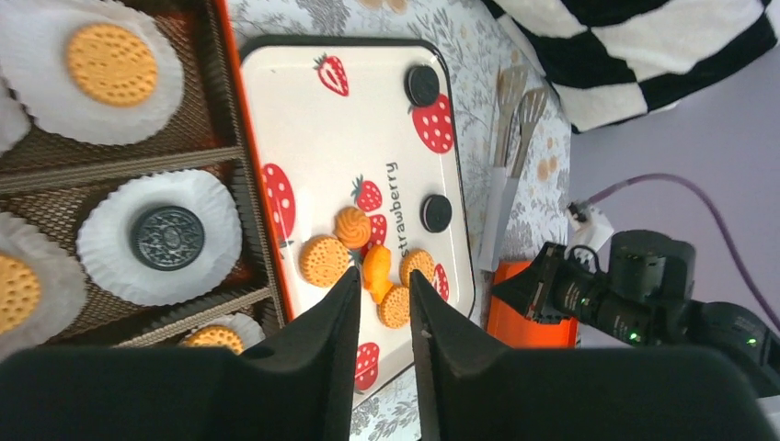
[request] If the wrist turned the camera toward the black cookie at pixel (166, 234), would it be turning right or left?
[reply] left
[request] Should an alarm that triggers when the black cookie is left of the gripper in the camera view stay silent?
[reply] no
